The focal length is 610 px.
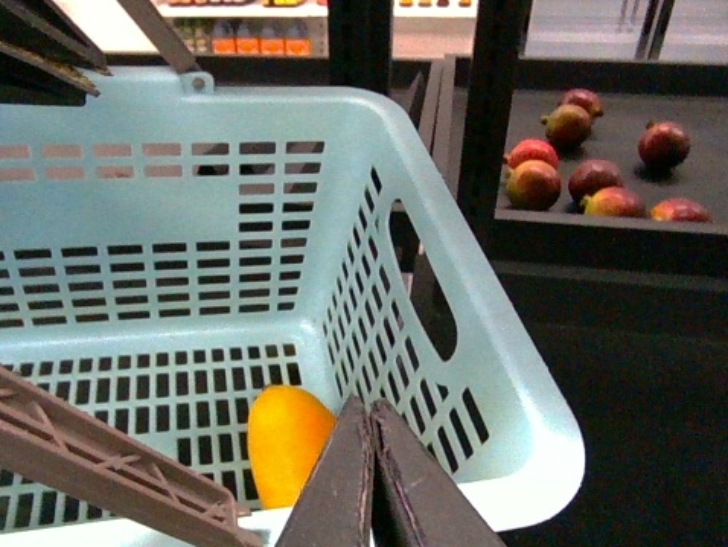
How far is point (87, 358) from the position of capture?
1.417 feet

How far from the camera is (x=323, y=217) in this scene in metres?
0.424

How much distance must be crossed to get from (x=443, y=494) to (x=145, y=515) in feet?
0.270

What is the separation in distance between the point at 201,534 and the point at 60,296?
1.089ft

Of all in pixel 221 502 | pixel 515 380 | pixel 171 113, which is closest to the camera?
pixel 221 502

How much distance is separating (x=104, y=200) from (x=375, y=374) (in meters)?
0.205

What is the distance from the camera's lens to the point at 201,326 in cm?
45.9

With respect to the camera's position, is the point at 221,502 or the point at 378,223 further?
the point at 378,223

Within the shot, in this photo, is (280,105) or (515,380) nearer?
(515,380)

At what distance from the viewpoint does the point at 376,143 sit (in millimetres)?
376

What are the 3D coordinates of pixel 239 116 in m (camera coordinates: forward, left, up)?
(0.372, 0.077, 0.097)

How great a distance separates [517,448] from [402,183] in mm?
163

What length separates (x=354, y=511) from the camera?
72 mm

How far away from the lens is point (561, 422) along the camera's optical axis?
216 millimetres

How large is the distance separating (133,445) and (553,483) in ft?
0.431

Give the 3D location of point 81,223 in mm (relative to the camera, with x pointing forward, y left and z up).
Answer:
(384, 185, 33)

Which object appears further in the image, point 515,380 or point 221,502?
point 515,380

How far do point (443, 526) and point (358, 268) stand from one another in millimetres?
326

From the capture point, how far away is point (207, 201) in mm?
400

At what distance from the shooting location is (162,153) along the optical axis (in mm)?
374

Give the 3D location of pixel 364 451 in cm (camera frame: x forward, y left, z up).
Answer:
(8.3, 0.0, -2.5)

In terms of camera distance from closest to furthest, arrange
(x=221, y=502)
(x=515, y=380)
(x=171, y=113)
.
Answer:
1. (x=221, y=502)
2. (x=515, y=380)
3. (x=171, y=113)

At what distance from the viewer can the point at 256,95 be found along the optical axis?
0.372m
